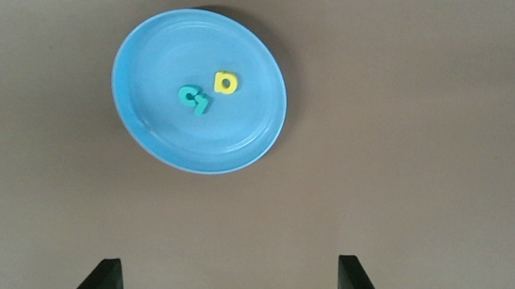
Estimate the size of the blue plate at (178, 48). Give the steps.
True span ≈ 19.7 cm
Edges: (135, 28), (262, 154)
Span in pixels = sqrt((262 - 135)^2 + (154 - 28)^2) = 179 px
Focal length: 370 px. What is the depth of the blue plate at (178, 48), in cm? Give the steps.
Distance = focal length * true span / span in pixels = 370 * 19.7 / 179 = 40.7 cm
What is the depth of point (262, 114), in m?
0.424
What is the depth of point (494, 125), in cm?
40.3
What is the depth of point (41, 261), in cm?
62.0
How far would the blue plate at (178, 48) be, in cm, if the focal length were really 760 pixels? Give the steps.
Distance = focal length * true span / span in pixels = 760 * 19.7 / 179 = 83.6 cm
